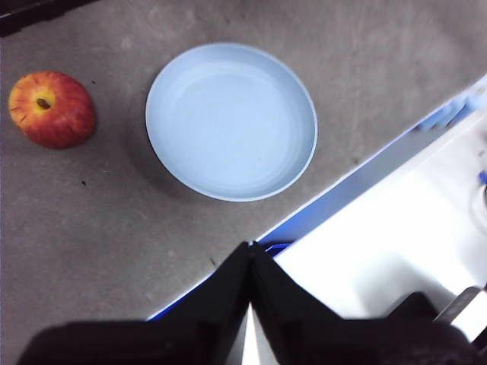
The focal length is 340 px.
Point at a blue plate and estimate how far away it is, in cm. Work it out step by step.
Pixel: (232, 125)
Edges: (146, 122), (316, 122)
Size in pixels = 316 - 146 = 170 px
True size ≈ 19.6 cm
Depth = focal length · true size / size in pixels = 340 · 19.6 / 170 = 39.2 cm
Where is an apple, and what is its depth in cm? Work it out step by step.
Pixel: (49, 104)
Edges: (43, 71), (58, 147)
Size in pixels = √((58 - 43)² + (147 - 71)²) = 77 px
True size ≈ 7.1 cm
Depth = focal length · true size / size in pixels = 340 · 7.1 / 77 = 31.4 cm
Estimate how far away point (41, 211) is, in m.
0.346
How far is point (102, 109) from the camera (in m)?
0.392
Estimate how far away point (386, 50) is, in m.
0.504
